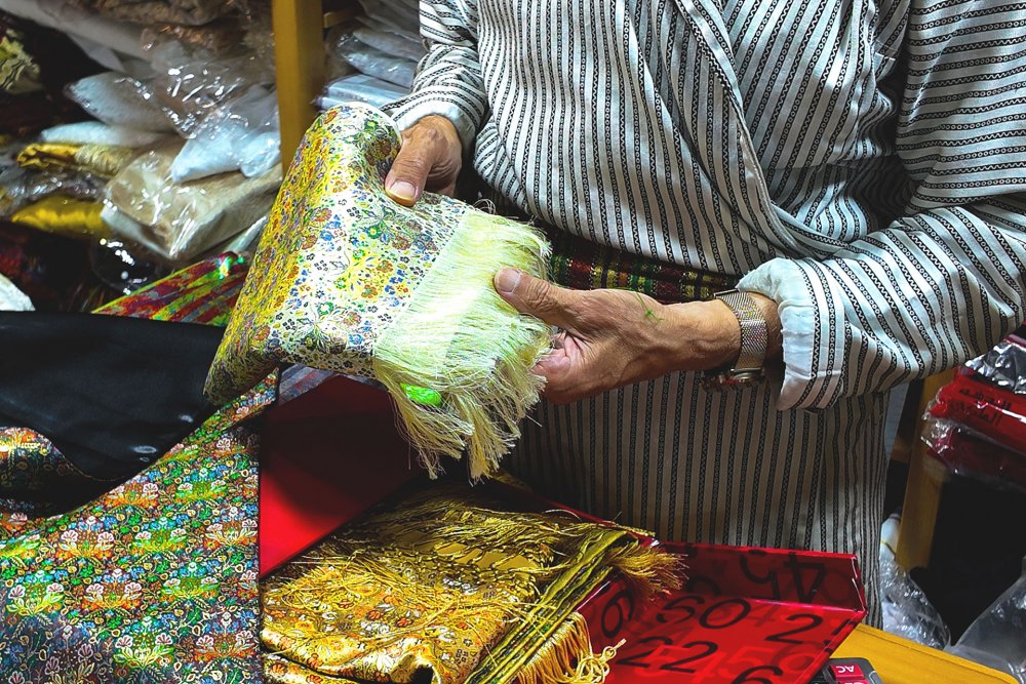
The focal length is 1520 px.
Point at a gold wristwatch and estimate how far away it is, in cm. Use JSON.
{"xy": [748, 344], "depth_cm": 112.6}
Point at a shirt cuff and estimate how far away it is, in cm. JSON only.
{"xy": [804, 330], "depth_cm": 109.8}
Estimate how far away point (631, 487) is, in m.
1.274
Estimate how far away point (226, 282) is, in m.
1.643
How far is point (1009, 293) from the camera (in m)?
1.105
